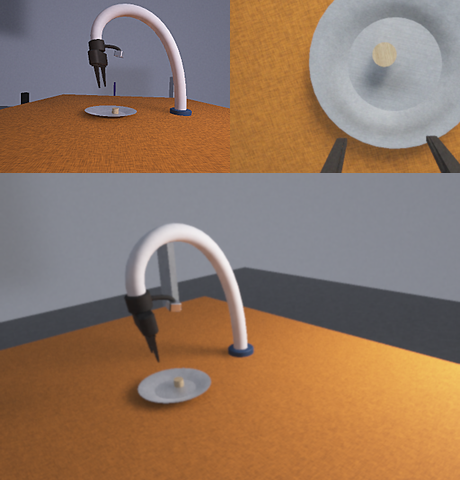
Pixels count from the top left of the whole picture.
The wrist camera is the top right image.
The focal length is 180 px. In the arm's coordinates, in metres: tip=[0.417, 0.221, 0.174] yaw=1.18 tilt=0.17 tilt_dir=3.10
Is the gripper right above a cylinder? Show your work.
Cylinder: pixel (384, 54)
Going straight down, the gripper lands at: (384, 99)
Gap right in the image ≈ 0.000 m
Gap up in the image ≈ 0.060 m
Image right, in the arm's axes = (cos(yaw), sin(yaw)) = (cos(1.18), sin(1.18)) = (0.381, 0.925)
Image up, in the arm's axes = (-sin(yaw), cos(yaw)) = (-0.925, 0.381)
Move = gap right · image right + gap up · image up = 0.000 · (0.381, 0.925) + 0.060 · (-0.925, 0.381) = (-0.056, 0.023) m
New position = tip + move = (0.417, 0.221) + (-0.056, 0.023) = (0.361, 0.244) m
Length of the move = √((-0.056)² + 0.023²) = 0.061 m
Lined up (within 0.02 m)? 0.061 ≥ 0.02, so no
